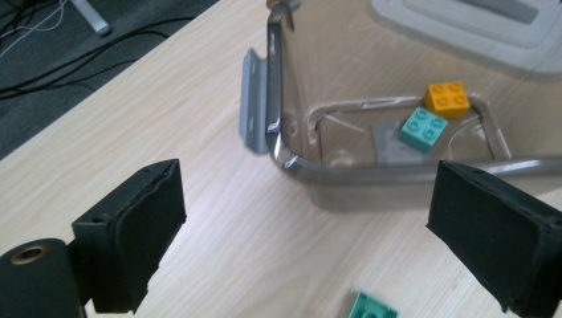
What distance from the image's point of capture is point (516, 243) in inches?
2.44

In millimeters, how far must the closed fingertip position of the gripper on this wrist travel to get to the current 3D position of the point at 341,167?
48

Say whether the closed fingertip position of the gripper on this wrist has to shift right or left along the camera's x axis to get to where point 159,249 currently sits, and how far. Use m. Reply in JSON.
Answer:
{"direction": "left", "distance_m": 0.043}

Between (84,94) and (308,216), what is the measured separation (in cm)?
137.2

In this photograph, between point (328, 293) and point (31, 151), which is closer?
point (328, 293)

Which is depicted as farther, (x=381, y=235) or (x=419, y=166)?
(x=381, y=235)

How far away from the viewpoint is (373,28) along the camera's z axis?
0.369 m

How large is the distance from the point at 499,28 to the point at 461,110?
137 mm

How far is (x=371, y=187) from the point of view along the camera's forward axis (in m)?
0.154

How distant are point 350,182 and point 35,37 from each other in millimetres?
1966

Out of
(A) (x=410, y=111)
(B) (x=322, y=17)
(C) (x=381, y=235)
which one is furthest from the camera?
(A) (x=410, y=111)

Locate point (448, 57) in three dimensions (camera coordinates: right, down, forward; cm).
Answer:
(19.7, -12.0, 33.6)

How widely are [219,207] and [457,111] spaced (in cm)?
25.8

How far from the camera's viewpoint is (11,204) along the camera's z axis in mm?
325

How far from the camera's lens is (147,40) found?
4.471 ft

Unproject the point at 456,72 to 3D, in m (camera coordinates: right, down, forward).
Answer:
(0.202, -0.100, 0.328)

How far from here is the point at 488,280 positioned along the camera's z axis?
0.070 metres

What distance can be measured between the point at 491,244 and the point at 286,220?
216 millimetres

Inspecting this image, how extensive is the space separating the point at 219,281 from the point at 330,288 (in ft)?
0.327

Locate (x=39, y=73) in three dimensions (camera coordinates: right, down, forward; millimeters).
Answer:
(-1146, -407, 1352)

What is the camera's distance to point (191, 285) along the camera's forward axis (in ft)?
0.860

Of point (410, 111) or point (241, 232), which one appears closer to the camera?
point (241, 232)

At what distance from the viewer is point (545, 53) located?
1.021 ft

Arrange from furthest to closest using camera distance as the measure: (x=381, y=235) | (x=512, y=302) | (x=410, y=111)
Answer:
(x=410, y=111) > (x=381, y=235) > (x=512, y=302)

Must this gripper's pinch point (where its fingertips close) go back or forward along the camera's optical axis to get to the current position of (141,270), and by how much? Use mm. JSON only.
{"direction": "back", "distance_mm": 44}

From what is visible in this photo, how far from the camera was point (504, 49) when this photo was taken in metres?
0.321

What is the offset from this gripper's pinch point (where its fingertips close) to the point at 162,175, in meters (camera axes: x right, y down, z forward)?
(-0.044, -0.003, -0.031)
